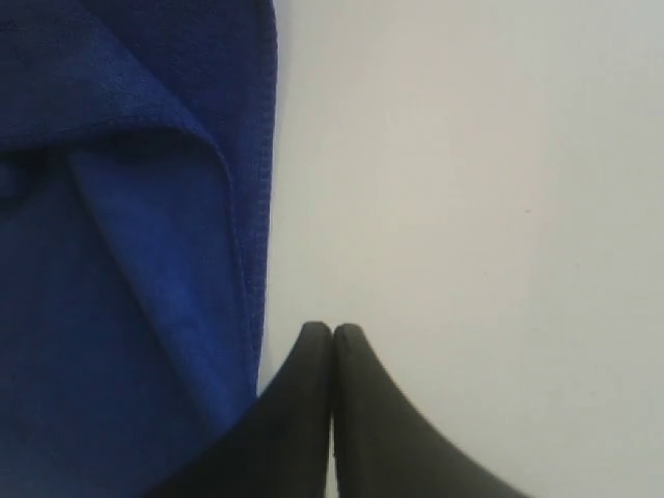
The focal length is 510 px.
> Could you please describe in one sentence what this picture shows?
A dark blue cloth lies on the left of a plain, pale surface, with the dark tips of a gripper at the bottom.
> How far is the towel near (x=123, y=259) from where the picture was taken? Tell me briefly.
Looking through the camera, the towel near (x=123, y=259) is about 0.220 meters away.
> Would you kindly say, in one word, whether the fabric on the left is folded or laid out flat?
Folded
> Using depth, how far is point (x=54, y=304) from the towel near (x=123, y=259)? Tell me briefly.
Between point (x=54, y=304) and the towel near (x=123, y=259), the distance is 0.047 meters.
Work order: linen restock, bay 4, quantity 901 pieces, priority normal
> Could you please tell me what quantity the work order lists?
901 pieces
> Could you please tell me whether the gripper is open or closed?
It looks closed
